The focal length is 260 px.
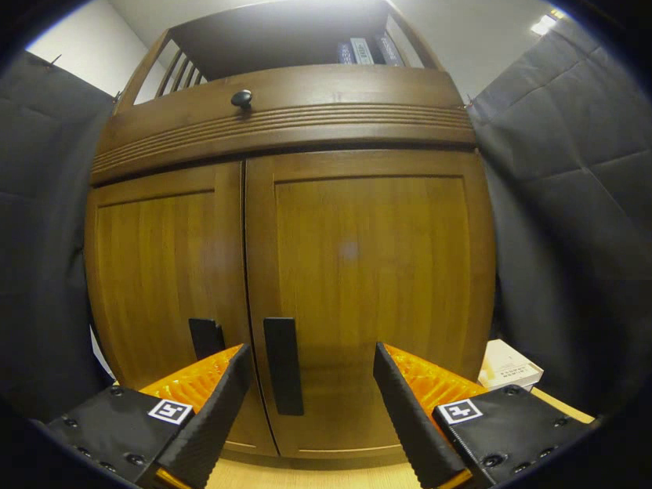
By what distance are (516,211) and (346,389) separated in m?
1.053

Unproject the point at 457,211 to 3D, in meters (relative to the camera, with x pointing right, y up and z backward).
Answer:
(0.140, 0.040, -0.241)

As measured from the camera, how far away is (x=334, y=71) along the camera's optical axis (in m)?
0.256

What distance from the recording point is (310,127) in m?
0.248

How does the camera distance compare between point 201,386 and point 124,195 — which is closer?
point 201,386

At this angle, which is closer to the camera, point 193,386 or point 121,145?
point 193,386

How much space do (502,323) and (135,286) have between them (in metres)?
1.209

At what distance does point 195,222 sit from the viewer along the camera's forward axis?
247 millimetres

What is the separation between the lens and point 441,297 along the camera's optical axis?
242 mm

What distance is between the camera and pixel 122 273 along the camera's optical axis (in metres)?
0.248

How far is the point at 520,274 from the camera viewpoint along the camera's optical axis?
80.6cm

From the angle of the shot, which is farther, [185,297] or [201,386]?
[185,297]

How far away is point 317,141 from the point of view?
24.6 cm

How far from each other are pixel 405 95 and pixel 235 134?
21.2cm

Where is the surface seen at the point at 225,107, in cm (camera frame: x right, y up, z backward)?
(-12.3, 19.4, -25.3)

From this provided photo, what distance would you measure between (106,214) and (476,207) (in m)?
0.468

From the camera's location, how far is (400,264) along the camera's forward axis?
9.62 inches

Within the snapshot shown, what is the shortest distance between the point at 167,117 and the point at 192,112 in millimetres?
43

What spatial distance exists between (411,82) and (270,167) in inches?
8.93

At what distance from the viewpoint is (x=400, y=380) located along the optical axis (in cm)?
10.1

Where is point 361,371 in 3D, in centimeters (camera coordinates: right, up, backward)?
(4.2, -16.2, -24.8)
